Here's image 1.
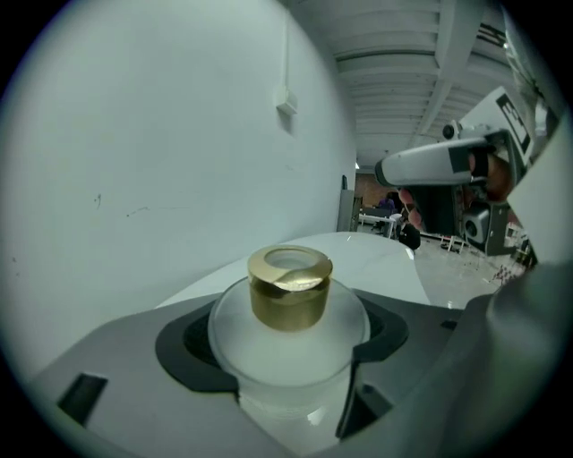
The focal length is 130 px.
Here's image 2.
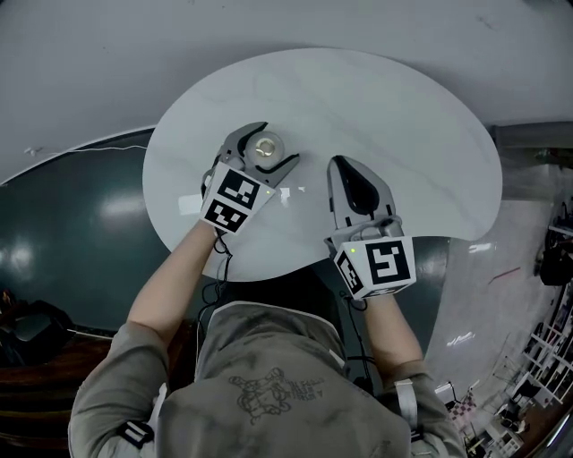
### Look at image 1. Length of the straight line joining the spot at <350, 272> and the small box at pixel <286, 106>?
61.4 cm

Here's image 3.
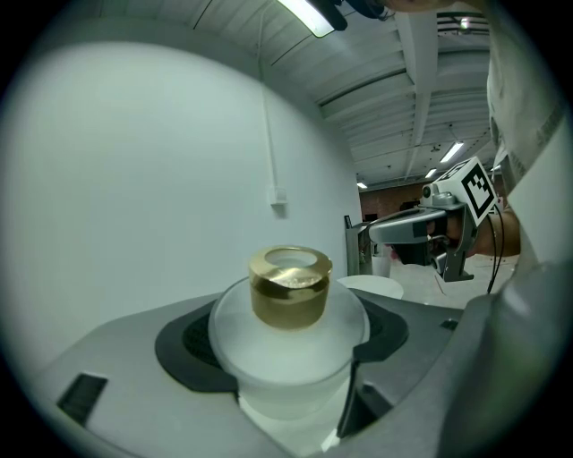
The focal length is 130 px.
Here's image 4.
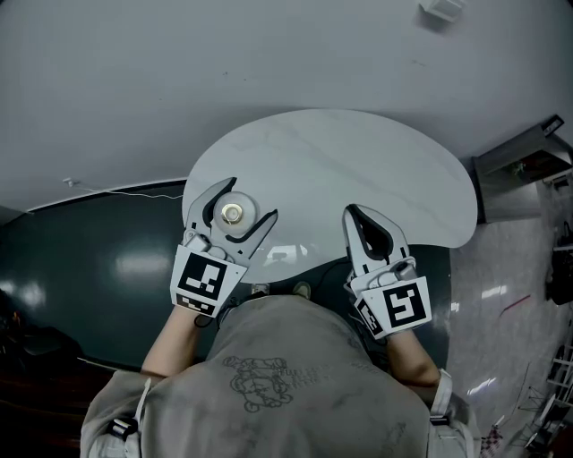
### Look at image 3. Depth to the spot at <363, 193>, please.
596.9 cm

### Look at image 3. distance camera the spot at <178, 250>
35.2 cm

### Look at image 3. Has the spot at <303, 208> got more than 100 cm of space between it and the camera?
no

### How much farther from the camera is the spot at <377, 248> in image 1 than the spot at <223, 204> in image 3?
8.0 cm

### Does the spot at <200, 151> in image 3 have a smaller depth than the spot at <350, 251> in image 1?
yes

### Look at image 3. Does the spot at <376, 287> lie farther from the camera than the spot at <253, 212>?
yes

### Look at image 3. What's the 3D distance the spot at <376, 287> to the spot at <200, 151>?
109.6 cm

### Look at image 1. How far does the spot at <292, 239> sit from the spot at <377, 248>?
41.6 cm

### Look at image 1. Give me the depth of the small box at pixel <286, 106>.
39.5 cm

